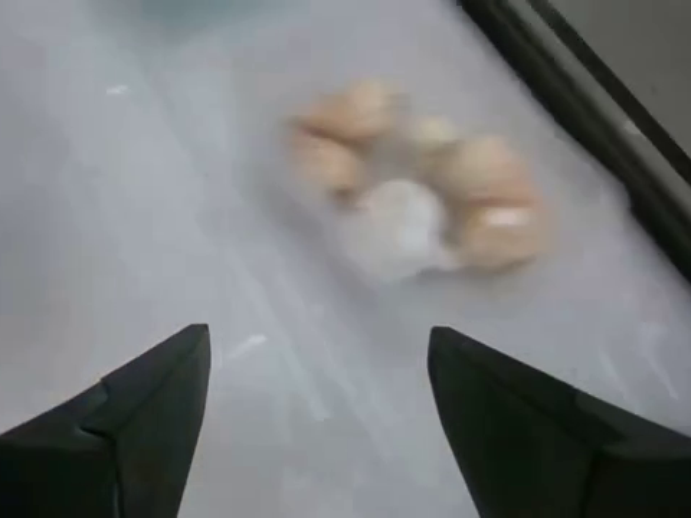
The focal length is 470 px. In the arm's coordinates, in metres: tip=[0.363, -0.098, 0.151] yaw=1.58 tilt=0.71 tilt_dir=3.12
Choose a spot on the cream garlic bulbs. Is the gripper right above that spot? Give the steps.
Cream garlic bulbs: pixel (422, 196)
Where the gripper would land: (294, 394)
Gap right in the image ≈ 0.063 m
Gap up in the image ≈ 0.094 m
Image right, in the arm's axes = (cos(yaw), sin(yaw)) = (cos(1.58), sin(1.58)) = (-0.009, 1.000)
Image up, in the arm's axes = (-sin(yaw), cos(yaw)) = (-1.000, -0.009)
Move = gap right × image right + gap up × image up = 0.063 × (-0.009, 1.000) + 0.094 × (-1.000, -0.009) = (-0.095, 0.062) m
Target = tip + move = (0.363, -0.098) + (-0.095, 0.062) = (0.268, -0.036) m
Distance to move = √((-0.095)² + 0.062²) = 0.113 m
Lined up (within 0.02 m)? 0.113 ≥ 0.02, so no
